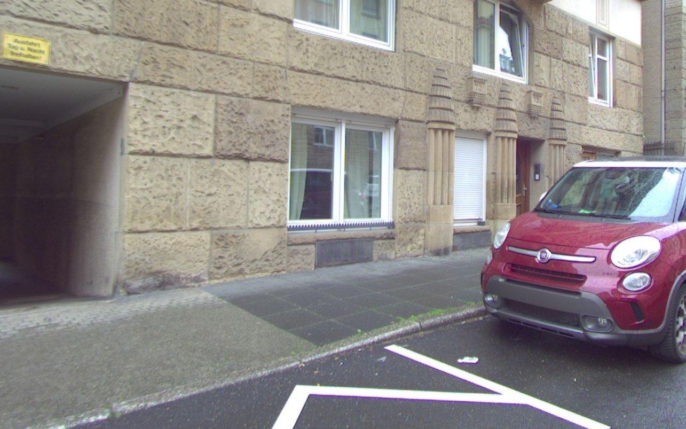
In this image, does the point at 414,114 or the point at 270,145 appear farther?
the point at 414,114

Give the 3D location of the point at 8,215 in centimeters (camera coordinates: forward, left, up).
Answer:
(1337, 803, 1)

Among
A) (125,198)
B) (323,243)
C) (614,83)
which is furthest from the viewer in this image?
(614,83)

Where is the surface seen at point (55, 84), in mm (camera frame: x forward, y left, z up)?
(6478, 3441, 1503)

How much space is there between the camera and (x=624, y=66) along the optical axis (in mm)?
13054

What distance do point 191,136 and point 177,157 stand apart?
0.94 ft

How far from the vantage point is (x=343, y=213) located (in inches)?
315

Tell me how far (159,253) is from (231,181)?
3.89 feet

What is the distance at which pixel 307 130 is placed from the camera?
9.93 m

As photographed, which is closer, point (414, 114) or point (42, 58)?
point (42, 58)

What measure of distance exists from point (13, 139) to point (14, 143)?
0.11 meters

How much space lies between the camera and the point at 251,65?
6.78 m

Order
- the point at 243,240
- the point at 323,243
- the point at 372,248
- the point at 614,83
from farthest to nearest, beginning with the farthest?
the point at 614,83
the point at 372,248
the point at 323,243
the point at 243,240

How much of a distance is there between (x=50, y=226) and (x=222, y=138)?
4.64 metres

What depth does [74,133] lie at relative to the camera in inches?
321

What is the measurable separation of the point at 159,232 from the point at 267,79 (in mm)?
2291

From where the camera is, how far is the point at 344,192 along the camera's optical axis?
26.2 feet

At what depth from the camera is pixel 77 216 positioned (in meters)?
7.85

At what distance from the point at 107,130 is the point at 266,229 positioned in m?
2.30

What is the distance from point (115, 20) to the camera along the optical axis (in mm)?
5799

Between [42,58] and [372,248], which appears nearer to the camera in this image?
[42,58]

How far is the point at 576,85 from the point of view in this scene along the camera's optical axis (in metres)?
11.7

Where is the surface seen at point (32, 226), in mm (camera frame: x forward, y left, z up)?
(11120, 6213, -202)
